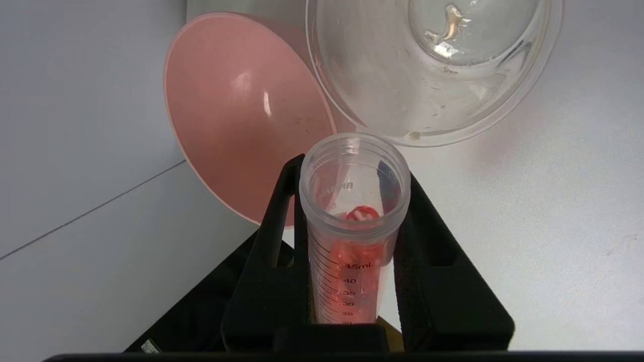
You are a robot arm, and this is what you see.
what depth is the surface at (369, 117) at Approximately 25.3 centimeters.
Would you say the surface at (213, 55) is behind the surface at (125, 339), depth-wise, from the camera's view? Write 1 for yes and 0 for no. 0
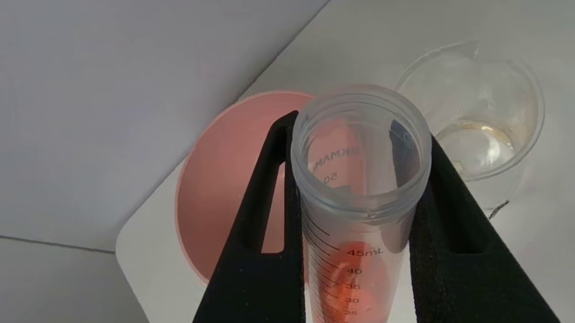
what depth is the surface at (56, 276) at Approximately 41.7 centimeters.
Would you say the surface at (158, 256) is behind the surface at (228, 279), depth-wise, from the camera's view? Write 1 for yes and 0 for no. 1
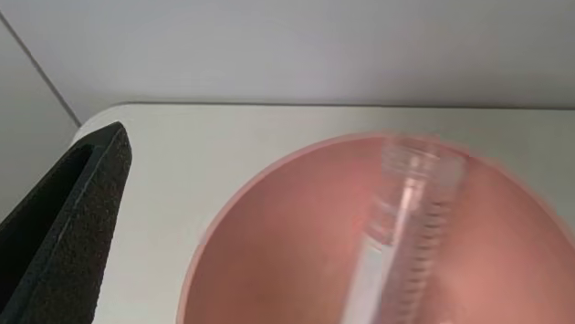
what depth is the surface at (509, 3) at Approximately 26.0 centimeters.
Would you say the surface at (176, 52) is behind the surface at (556, 281), depth-wise, from the camera's view? Write 1 for yes and 0 for no. 1
